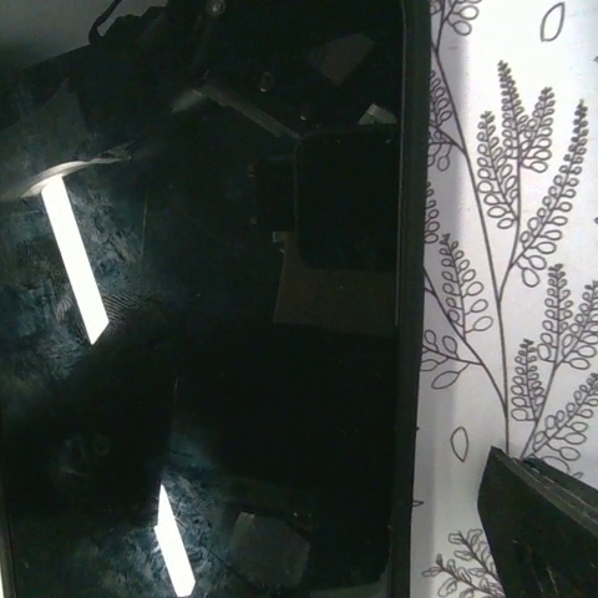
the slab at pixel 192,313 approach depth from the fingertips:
1.5 centimeters.
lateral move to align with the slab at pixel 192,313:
1.0 centimeters left.
